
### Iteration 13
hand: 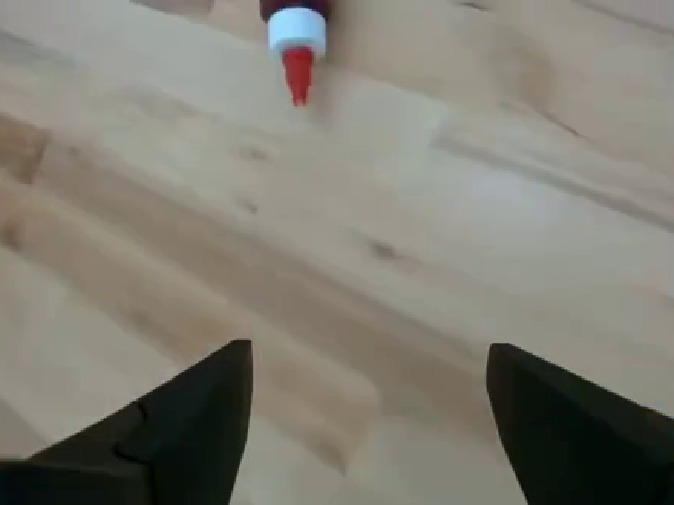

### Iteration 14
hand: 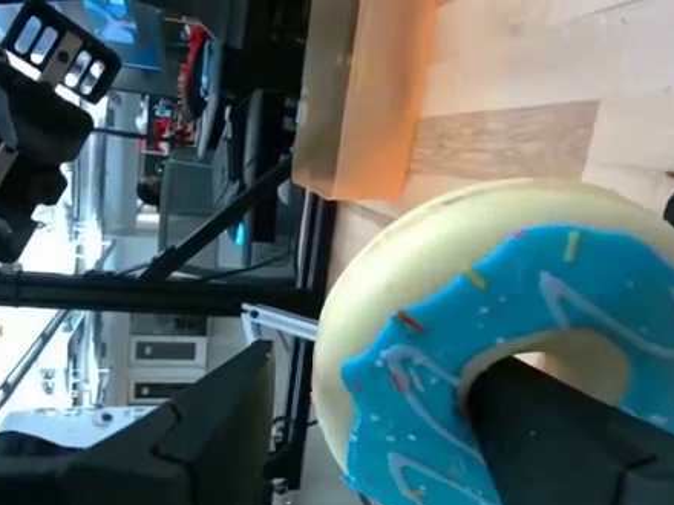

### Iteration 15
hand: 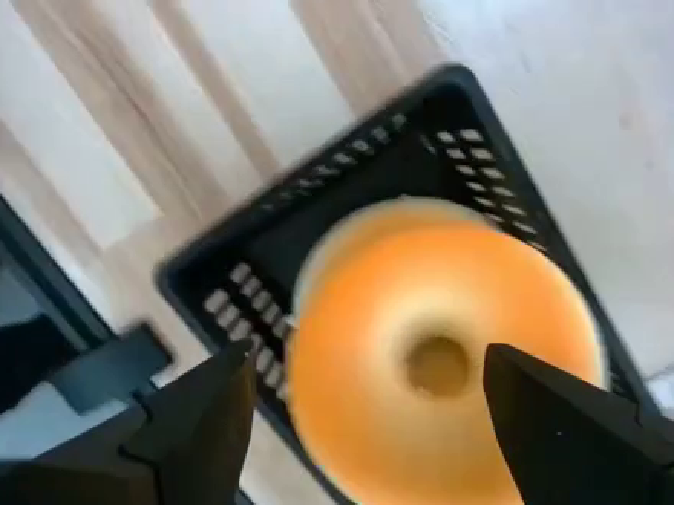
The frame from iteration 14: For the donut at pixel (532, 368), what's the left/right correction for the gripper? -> Right 2.7 centimeters
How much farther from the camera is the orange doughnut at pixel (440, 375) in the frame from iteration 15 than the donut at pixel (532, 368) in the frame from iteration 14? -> 3.1 centimeters
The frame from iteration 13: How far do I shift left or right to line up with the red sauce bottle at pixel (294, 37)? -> Left 2.4 centimeters
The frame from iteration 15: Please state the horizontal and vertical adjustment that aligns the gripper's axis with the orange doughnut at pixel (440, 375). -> Right 1.7 centimeters, down 0.8 centimeters
